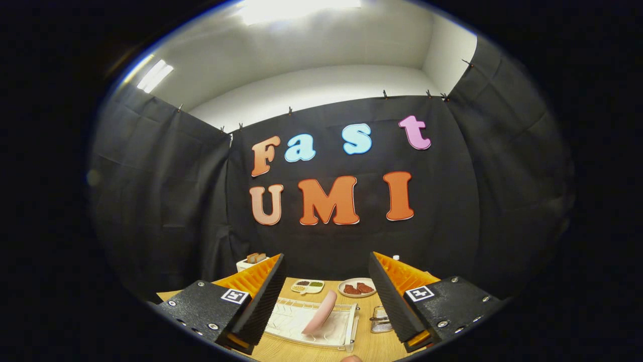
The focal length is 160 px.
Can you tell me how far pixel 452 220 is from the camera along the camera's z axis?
70.1cm

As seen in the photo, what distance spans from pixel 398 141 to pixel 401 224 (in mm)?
557

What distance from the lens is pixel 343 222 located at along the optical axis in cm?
85.6

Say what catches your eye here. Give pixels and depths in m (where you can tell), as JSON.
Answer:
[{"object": "white box", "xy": [245, 265]}, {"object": "round white dish", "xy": [357, 287], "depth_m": 0.629}, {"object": "metal wire basket", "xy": [381, 320]}, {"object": "pink plate", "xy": [321, 311]}, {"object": "white dish rack", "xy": [346, 327]}, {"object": "small divided tray", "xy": [307, 286], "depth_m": 0.671}]

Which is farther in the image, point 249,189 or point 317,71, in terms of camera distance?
point 317,71

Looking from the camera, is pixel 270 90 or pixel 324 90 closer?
pixel 324 90

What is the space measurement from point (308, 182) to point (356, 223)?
38.7 cm

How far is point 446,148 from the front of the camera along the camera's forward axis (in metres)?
0.802

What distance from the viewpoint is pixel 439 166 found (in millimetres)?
793

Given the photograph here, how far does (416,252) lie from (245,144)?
1.470 meters

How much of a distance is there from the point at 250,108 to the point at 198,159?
1377 millimetres

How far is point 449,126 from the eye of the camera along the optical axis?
0.825 m

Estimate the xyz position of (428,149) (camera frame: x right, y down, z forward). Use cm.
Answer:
(61.9, -26.5, 83.5)

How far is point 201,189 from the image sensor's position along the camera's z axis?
92.9 cm

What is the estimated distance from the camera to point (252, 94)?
198.2 centimetres

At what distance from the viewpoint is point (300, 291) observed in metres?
0.617

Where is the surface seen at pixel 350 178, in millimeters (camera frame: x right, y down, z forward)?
(138, -55, 903)

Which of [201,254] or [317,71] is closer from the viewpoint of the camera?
[201,254]
